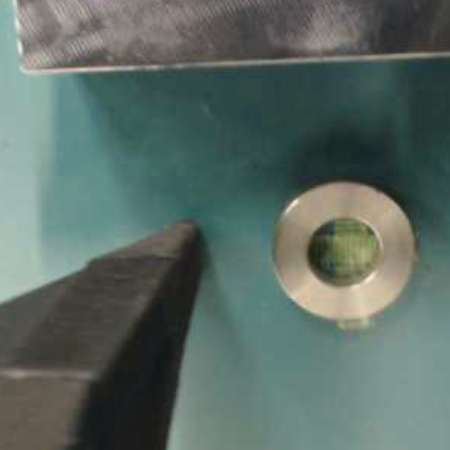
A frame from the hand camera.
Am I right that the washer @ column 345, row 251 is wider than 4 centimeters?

No.

